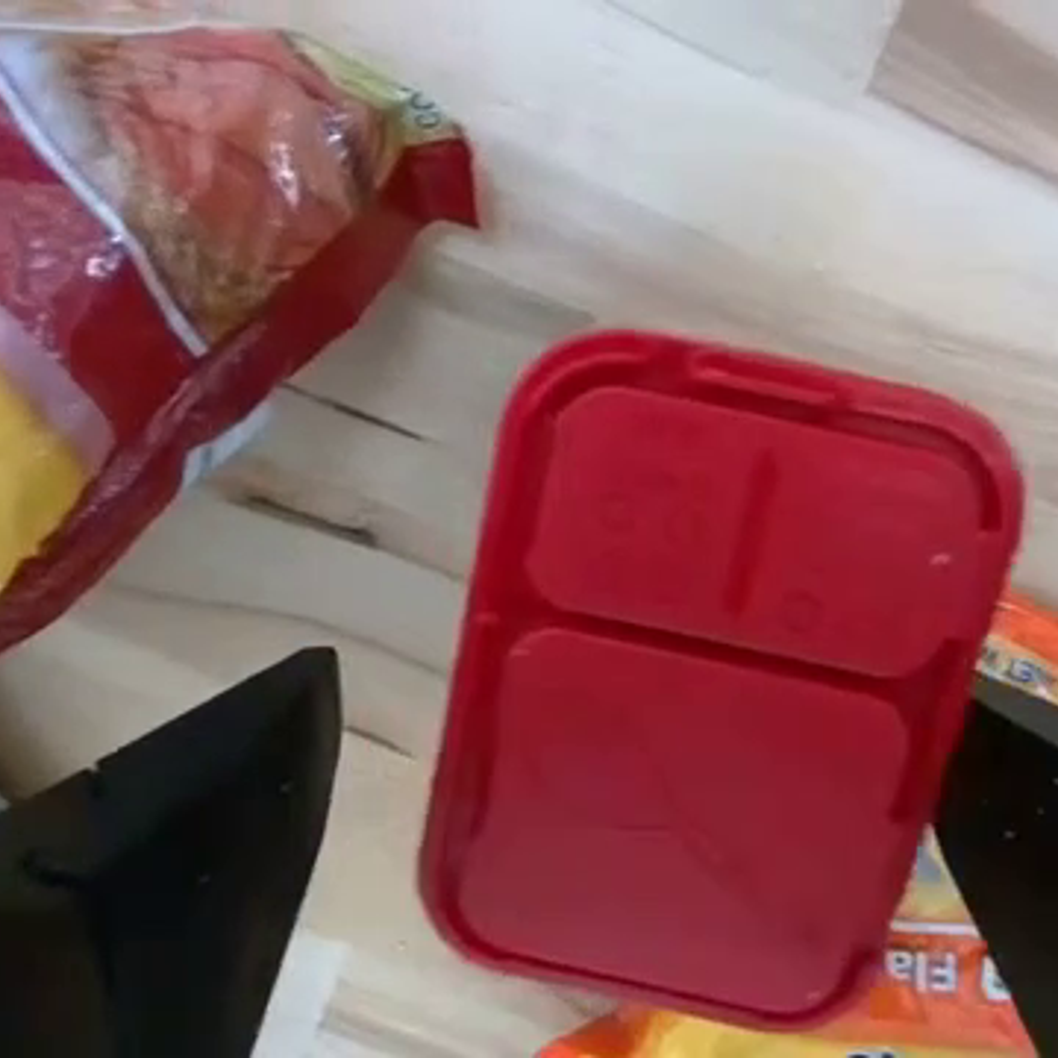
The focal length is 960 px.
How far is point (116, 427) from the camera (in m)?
0.109
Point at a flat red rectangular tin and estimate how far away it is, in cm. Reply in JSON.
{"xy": [718, 677], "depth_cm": 8.7}
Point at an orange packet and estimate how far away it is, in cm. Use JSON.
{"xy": [950, 1003], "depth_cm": 15.2}
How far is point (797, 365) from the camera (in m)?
0.085
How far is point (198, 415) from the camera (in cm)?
12.0
